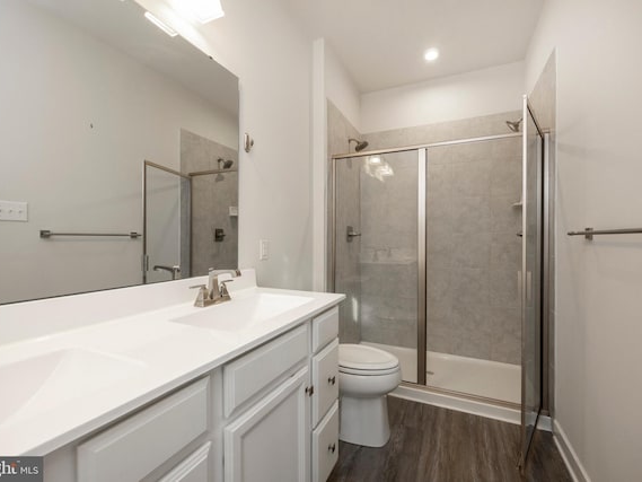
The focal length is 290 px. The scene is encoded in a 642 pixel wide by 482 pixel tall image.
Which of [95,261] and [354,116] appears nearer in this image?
[95,261]

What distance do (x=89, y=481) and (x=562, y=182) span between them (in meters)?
2.15

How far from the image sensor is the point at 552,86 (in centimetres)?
171

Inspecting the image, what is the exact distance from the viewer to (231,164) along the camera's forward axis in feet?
4.91

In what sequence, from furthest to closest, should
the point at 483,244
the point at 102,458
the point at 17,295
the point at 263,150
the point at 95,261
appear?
the point at 483,244, the point at 263,150, the point at 95,261, the point at 17,295, the point at 102,458

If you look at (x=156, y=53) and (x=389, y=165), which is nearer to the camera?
(x=156, y=53)

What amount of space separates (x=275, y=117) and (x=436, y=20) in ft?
4.36

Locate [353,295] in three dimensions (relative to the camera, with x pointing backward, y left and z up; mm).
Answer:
(-2632, -297, -487)

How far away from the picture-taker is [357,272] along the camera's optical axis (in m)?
2.68

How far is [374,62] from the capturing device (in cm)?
251

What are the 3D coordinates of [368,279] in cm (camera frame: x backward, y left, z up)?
(-268, -44, -35)

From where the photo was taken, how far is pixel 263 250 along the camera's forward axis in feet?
5.55

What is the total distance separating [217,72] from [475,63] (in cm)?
225

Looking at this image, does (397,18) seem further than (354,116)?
No

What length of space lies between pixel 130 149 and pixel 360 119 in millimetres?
2473

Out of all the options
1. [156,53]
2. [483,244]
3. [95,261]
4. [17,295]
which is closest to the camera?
[17,295]

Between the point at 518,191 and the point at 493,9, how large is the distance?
1.27 m

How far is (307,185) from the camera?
7.33 feet

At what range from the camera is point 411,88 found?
2832 mm

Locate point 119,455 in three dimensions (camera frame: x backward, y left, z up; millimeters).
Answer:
(-504, 342, -364)

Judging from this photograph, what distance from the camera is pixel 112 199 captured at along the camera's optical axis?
39.1 inches

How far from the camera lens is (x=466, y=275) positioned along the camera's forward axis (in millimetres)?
2541

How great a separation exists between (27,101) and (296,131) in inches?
56.5
